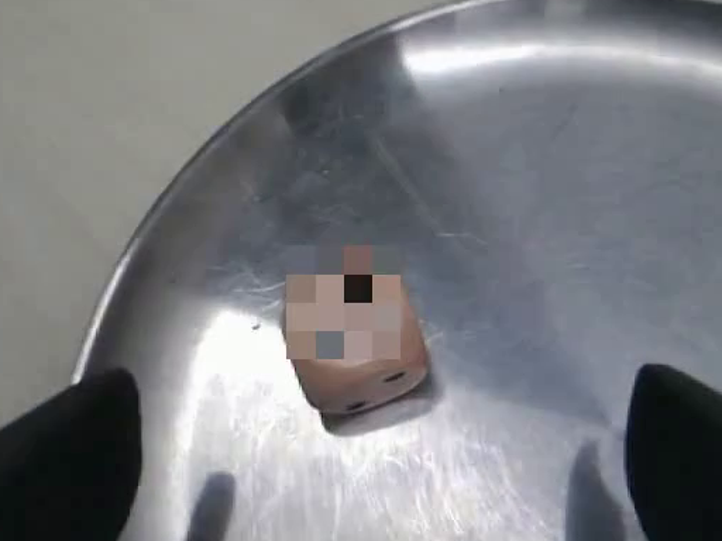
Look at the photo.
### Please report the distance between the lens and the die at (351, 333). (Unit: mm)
156 millimeters

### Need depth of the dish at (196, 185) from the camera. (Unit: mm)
199 millimeters

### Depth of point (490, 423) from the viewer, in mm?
174 millimeters

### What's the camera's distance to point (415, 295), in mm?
190 millimeters

